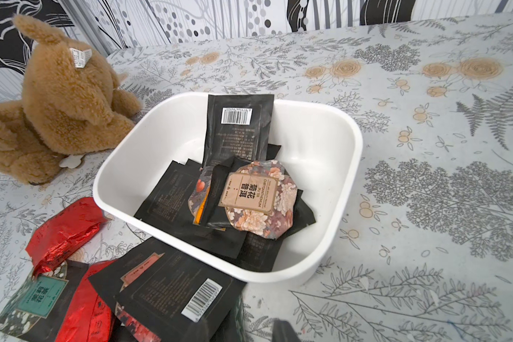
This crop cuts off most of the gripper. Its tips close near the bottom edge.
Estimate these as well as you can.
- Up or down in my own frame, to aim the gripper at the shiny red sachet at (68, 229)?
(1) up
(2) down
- (2)
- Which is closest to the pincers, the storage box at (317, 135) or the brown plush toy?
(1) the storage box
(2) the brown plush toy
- (1)
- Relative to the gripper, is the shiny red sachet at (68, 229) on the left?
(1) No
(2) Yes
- (2)
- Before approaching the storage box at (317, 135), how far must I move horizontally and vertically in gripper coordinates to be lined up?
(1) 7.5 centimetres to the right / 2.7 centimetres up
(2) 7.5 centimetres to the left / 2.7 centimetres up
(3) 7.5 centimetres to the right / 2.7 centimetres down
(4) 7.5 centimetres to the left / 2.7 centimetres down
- (1)
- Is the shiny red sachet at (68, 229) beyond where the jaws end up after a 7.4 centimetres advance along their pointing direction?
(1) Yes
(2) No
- (1)
